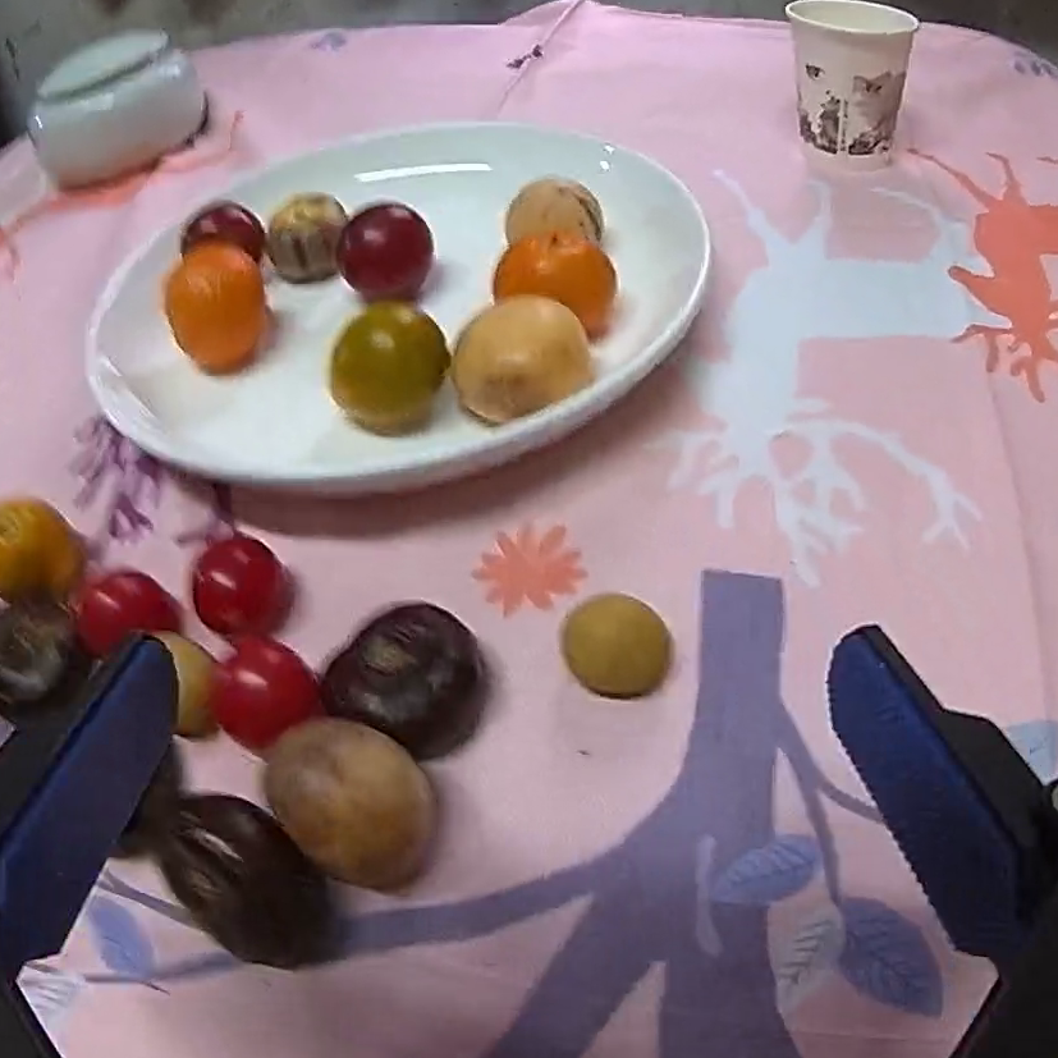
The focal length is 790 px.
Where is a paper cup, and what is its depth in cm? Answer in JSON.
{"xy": [848, 42], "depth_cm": 32.5}
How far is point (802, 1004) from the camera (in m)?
0.12
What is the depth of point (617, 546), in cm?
22.5
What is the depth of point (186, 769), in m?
0.18
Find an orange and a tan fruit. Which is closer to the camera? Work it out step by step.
Orange: at (564, 268), depth: about 26.9 cm
Tan fruit: at (521, 355), depth: about 23.7 cm
Compare the depths: 23.7 < 26.9
Closer to the camera: tan fruit
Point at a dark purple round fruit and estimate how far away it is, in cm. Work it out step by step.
Location: (386, 244)
Opposite edges: (338, 249), (432, 253)
Apparent size = sqrt((432 - 338)^2 + (253 - 249)^2) = 94 px
Physical size: about 3.8 cm
Depth = focal length * physical size / apparent size = 790 * 3.8 / 94 = 31.9 cm
